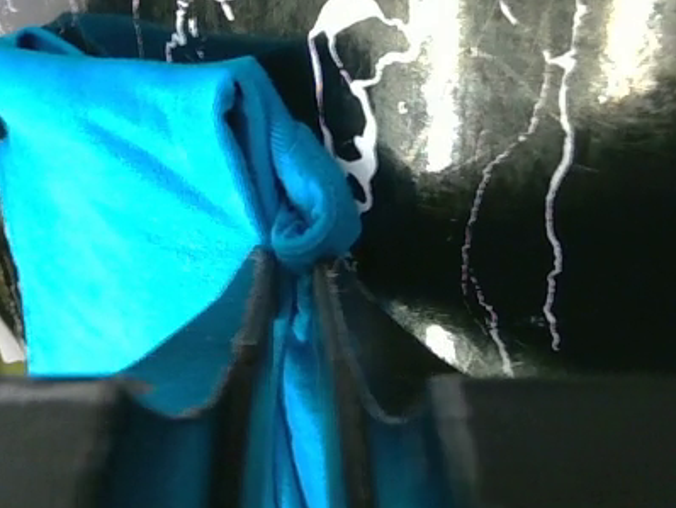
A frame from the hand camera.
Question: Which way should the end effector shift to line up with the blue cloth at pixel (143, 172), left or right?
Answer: Left.

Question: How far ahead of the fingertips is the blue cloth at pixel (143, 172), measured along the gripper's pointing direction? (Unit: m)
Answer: 0.026m.

